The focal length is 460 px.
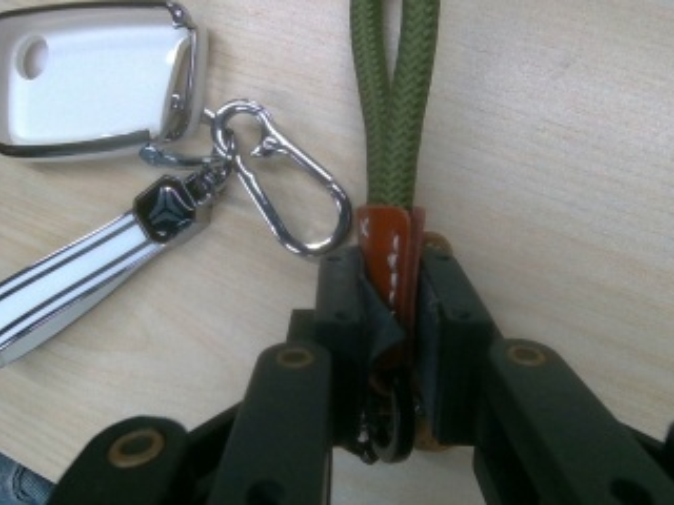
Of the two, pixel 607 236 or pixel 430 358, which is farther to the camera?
pixel 607 236

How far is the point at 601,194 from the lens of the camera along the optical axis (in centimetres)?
10.9

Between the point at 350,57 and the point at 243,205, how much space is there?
50 mm

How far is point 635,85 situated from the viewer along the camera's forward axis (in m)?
0.10

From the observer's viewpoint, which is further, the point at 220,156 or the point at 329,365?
the point at 220,156

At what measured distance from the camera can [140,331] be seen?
0.470 ft

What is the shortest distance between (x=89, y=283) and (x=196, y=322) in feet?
0.10

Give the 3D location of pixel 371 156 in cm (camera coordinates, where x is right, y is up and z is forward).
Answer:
(0.7, 1.9, 9.0)

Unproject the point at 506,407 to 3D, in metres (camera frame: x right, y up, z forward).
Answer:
(0.023, -0.021, 0.062)

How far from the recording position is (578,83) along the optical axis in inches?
4.24

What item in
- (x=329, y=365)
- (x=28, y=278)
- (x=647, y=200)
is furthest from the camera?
(x=28, y=278)

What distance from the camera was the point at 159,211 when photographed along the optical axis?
0.13 metres

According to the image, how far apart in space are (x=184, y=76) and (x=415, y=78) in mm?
67

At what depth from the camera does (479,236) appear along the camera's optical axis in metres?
0.12

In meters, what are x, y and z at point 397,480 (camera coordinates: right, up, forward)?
(0.017, -0.065, 0.130)

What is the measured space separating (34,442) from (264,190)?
121mm

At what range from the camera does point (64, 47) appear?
0.13m

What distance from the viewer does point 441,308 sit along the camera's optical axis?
7.6cm

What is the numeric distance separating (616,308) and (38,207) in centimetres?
17.1

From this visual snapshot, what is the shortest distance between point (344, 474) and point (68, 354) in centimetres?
9.7

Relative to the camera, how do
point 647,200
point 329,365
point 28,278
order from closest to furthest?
point 329,365 → point 647,200 → point 28,278

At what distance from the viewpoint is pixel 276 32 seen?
4.88 inches

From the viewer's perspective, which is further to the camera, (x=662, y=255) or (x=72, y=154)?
(x=72, y=154)
